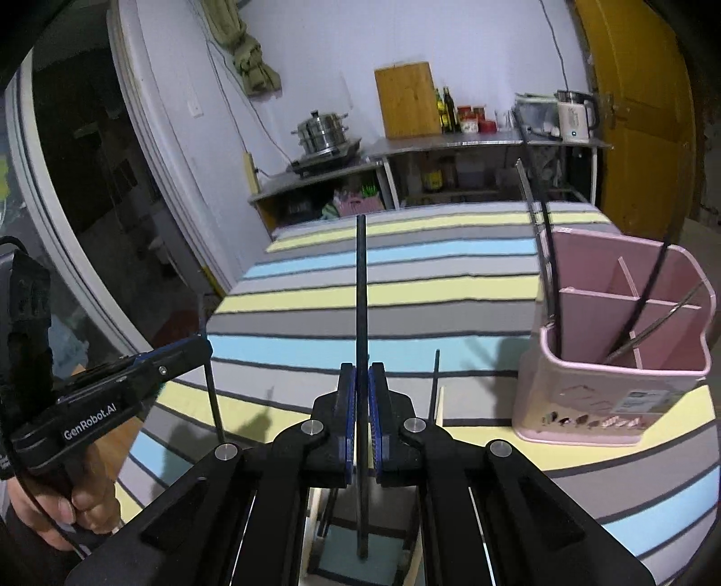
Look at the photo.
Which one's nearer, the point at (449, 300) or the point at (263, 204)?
Pretty sure it's the point at (449, 300).
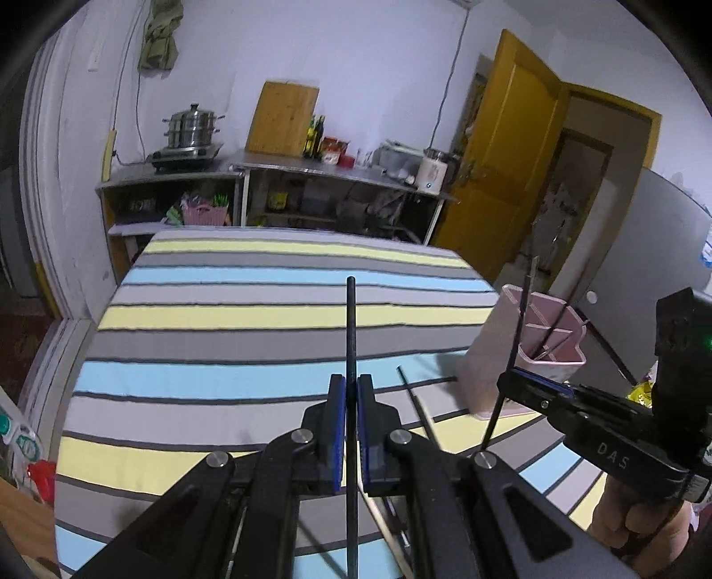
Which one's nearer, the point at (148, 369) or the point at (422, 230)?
Pretty sure it's the point at (148, 369).
